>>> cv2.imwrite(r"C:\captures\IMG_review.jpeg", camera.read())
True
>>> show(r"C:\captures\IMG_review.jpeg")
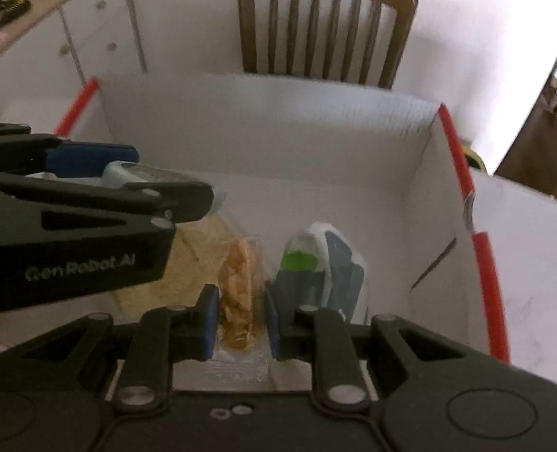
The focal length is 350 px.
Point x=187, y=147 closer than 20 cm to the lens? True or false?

False.

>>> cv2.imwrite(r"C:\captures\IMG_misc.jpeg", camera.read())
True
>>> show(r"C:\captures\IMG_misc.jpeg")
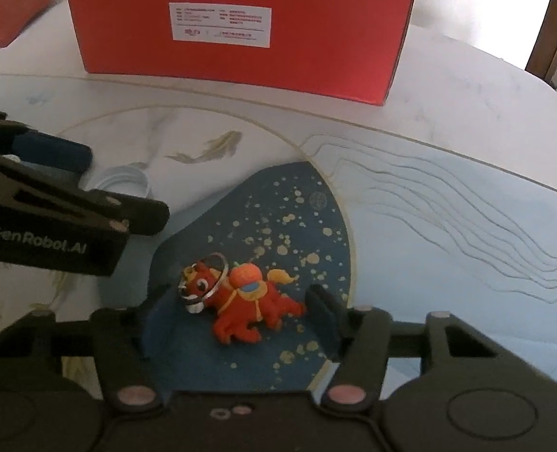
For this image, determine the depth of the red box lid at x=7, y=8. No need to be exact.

About 35 cm.

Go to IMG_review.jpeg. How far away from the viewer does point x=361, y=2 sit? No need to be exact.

About 75 cm.

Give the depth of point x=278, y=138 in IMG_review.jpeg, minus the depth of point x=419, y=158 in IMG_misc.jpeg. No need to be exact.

4 cm.

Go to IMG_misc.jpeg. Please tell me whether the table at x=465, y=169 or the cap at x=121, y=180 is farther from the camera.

The table.

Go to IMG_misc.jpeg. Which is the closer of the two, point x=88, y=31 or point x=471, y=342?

Point x=471, y=342.

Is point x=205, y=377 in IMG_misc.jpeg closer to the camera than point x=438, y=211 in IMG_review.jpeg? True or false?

True.

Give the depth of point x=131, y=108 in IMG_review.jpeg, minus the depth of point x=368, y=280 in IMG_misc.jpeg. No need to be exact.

8 cm.

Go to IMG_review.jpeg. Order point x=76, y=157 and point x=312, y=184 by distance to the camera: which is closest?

Point x=76, y=157.

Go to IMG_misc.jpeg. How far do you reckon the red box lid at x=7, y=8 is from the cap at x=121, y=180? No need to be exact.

About 47 cm.

